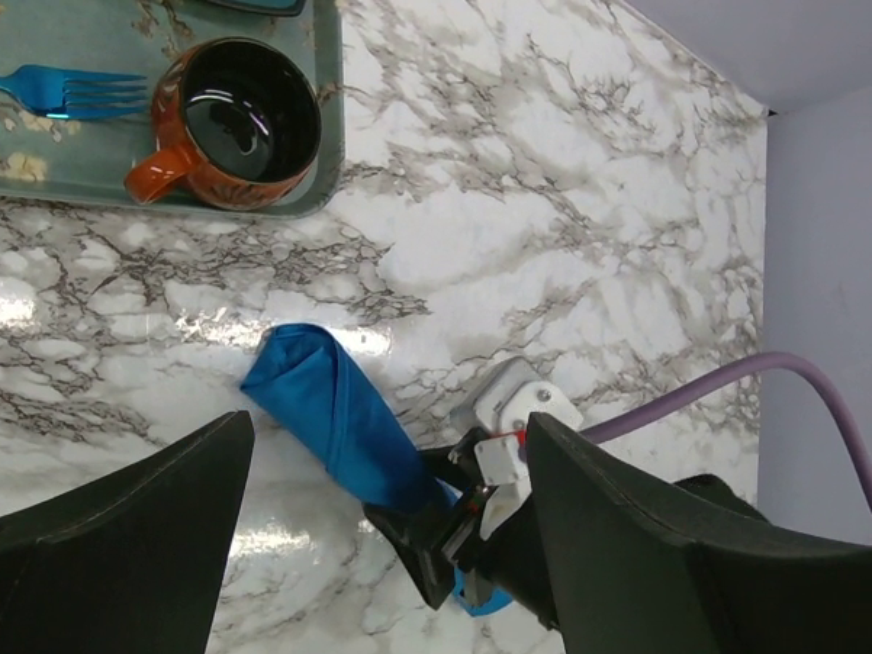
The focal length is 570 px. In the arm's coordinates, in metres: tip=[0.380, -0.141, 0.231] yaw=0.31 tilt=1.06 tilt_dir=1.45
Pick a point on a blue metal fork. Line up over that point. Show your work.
Blue metal fork: at (77, 94)
Spot straight below the gripper: (179, 402)
Error right in the image ≈ -0.055 m
Error up in the image ≈ 0.154 m
Image right, in the arm's axes = (cos(yaw), sin(yaw)) = (cos(0.31), sin(0.31)) = (0.952, 0.305)
Image up, in the arm's axes = (-sin(yaw), cos(yaw)) = (-0.305, 0.952)
Move = error right · image right + error up · image up = -0.055 · (0.952, 0.305) + 0.154 · (-0.305, 0.952) = (-0.099, 0.130) m
Goal = tip + move = (0.380, -0.141) + (-0.099, 0.130) = (0.281, -0.011) m
Distance to move = √((-0.099)² + 0.130²) = 0.163 m
Already lined up (within 0.02 m)? 0.163 ≥ 0.02, so no
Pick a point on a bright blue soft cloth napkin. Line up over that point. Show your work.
Bright blue soft cloth napkin: at (306, 380)
Spot straight below the gripper: (179, 402)
Error right in the image ≈ 0.065 m
Error up in the image ≈ 0.012 m
Image right, in the arm's axes = (cos(yaw), sin(yaw)) = (cos(0.31), sin(0.31)) = (0.952, 0.305)
Image up, in the arm's axes = (-sin(yaw), cos(yaw)) = (-0.305, 0.952)
Move = error right · image right + error up · image up = 0.065 · (0.952, 0.305) + 0.012 · (-0.305, 0.952) = (0.058, 0.031) m
Goal = tip + move = (0.380, -0.141) + (0.058, 0.031) = (0.438, -0.110) m
Distance to move = √(0.058² + 0.031²) = 0.066 m
Already lined up (within 0.02 m)? 0.066 ≥ 0.02, so no
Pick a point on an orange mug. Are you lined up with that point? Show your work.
Orange mug: at (235, 108)
Spot straight below the gripper: (179, 402)
Error right in the image ≈ 0.021 m
Error up in the image ≈ 0.163 m
Image right, in the arm's axes = (cos(yaw), sin(yaw)) = (cos(0.31), sin(0.31)) = (0.952, 0.305)
Image up, in the arm's axes = (-sin(yaw), cos(yaw)) = (-0.305, 0.952)
Move = error right · image right + error up · image up = 0.021 · (0.952, 0.305) + 0.163 · (-0.305, 0.952) = (-0.030, 0.162) m
Goal = tip + move = (0.380, -0.141) + (-0.030, 0.162) = (0.350, 0.021) m
Distance to move = √((-0.030)² + 0.162²) = 0.165 m
Lined up (within 0.02 m)? 0.165 ≥ 0.02, so no
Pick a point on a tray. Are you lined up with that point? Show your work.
Tray: at (3, 151)
Spot straight below the gripper: (179, 402)
Error right in the image ≈ -0.084 m
Error up in the image ≈ 0.120 m
Image right, in the arm's axes = (cos(yaw), sin(yaw)) = (cos(0.31), sin(0.31)) = (0.952, 0.305)
Image up, in the arm's axes = (-sin(yaw), cos(yaw)) = (-0.305, 0.952)
Move = error right · image right + error up · image up = -0.084 · (0.952, 0.305) + 0.120 · (-0.305, 0.952) = (-0.117, 0.089) m
Goal = tip + move = (0.380, -0.141) + (-0.117, 0.089) = (0.263, -0.052) m
Distance to move = √((-0.117)² + 0.089²) = 0.147 m
Lined up (within 0.02 m)? 0.147 ≥ 0.02, so no
